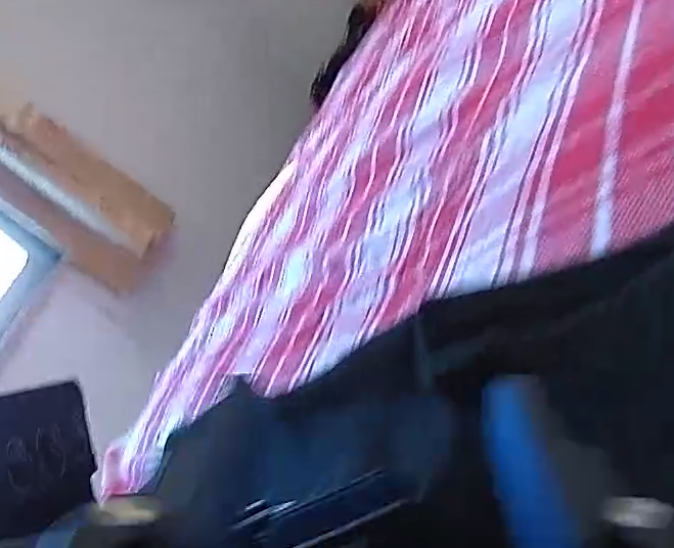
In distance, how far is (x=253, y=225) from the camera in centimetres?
105.3

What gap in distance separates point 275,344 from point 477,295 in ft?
1.054

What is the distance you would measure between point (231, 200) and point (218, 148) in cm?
19.7

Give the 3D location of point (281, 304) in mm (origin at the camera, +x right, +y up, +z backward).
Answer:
(-54, -29, -610)

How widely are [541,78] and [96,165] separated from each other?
64.62 inches

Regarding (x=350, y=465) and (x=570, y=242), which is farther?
(x=350, y=465)

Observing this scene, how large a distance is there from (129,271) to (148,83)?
2.282ft

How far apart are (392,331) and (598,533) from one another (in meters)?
0.222

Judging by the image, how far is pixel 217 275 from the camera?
1.961 m

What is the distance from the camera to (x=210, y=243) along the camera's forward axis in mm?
1980

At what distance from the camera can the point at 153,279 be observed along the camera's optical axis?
1.870 metres

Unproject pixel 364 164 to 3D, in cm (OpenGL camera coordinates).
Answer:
(2.9, 11.7, -66.2)

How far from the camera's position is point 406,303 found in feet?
1.242

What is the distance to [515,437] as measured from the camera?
104 mm

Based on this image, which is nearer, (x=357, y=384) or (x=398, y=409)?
(x=398, y=409)

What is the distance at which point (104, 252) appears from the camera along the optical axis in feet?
5.742

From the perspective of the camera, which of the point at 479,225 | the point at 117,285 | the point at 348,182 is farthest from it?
the point at 117,285

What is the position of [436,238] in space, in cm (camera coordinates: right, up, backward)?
(6.2, 2.2, -39.0)

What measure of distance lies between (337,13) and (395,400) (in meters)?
2.171

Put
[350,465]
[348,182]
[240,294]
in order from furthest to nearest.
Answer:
[240,294] > [348,182] > [350,465]

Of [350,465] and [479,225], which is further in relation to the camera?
[479,225]

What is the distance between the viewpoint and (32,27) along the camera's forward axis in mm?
1849

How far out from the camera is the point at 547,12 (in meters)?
0.487
